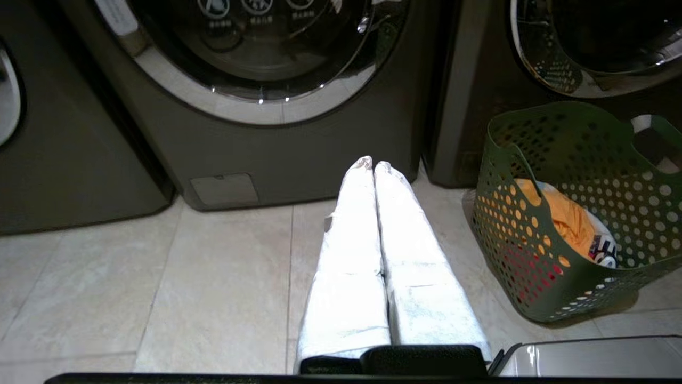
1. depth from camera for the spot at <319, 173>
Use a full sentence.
The distance from the camera to the spot at <319, 173> is 86.6 centimetres.
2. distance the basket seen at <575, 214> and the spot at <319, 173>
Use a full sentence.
Going straight from the basket seen at <575, 214> to the spot at <319, 173> covers 59.5 centimetres.
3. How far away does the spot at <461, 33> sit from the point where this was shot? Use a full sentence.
The spot at <461, 33> appears at a camera distance of 66.1 centimetres.
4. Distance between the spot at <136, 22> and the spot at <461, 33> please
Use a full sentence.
The actual distance between the spot at <136, 22> and the spot at <461, 33> is close to 58.0 centimetres.
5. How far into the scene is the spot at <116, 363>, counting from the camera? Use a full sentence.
The spot at <116, 363> is at a depth of 72.4 centimetres.
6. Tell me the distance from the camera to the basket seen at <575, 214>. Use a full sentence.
The basket seen at <575, 214> is at a depth of 76.7 centimetres.
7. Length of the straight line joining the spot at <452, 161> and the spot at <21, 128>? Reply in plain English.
Straight-line distance, the spot at <452, 161> to the spot at <21, 128>: 98.3 centimetres.
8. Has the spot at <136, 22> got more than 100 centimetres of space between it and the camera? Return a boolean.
false
